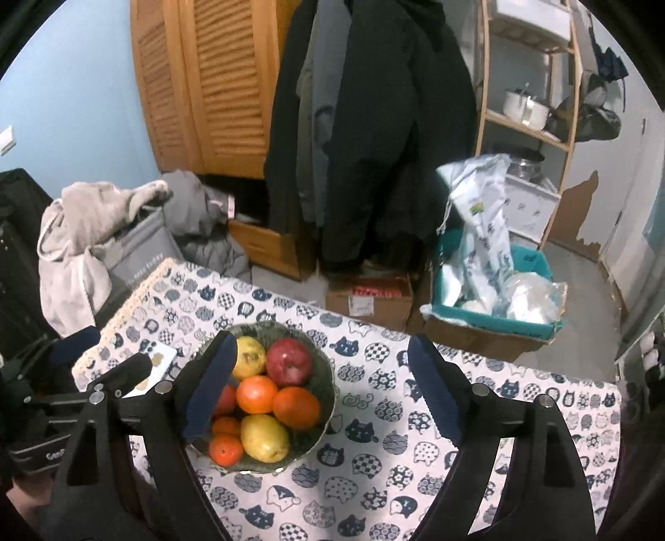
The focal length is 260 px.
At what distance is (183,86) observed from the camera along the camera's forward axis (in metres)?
0.611

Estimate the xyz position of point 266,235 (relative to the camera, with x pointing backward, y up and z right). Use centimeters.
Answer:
(-91.3, 12.1, -19.9)

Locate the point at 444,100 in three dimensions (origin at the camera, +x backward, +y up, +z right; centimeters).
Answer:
(-41.1, 35.6, 26.0)

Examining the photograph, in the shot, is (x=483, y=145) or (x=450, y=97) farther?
(x=483, y=145)

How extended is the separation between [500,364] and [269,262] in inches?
33.81

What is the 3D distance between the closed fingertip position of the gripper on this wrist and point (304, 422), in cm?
22.3

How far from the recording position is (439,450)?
0.270m

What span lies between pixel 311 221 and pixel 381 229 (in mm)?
182

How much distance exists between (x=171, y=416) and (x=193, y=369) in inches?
0.91

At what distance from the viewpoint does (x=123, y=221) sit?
54.5cm

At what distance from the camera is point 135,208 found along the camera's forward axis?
57.8cm

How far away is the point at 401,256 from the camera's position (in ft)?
2.910

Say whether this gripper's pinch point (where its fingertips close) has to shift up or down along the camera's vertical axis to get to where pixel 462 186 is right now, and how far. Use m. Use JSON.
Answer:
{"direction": "up", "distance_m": 0.196}

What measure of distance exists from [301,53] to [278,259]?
71.1cm

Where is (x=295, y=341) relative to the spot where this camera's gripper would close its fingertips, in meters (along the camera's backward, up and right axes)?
(-0.233, -0.068, -0.039)

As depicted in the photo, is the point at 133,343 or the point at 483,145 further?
the point at 483,145

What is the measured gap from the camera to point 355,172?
0.479 metres

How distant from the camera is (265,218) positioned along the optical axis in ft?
3.298

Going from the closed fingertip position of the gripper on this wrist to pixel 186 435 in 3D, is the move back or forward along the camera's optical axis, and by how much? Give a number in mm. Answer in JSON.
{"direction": "back", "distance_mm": 69}

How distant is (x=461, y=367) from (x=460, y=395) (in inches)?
13.74

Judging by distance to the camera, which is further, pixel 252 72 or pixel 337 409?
pixel 252 72

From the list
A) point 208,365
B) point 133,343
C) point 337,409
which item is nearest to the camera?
point 208,365

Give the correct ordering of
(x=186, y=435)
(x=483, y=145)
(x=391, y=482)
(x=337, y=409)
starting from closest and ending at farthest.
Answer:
(x=186, y=435) → (x=391, y=482) → (x=337, y=409) → (x=483, y=145)

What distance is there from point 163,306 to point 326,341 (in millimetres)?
363

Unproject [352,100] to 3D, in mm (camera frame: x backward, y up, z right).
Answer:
(-421, 330, 60)

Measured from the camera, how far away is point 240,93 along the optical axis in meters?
0.575

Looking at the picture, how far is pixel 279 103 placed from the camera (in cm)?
51.4
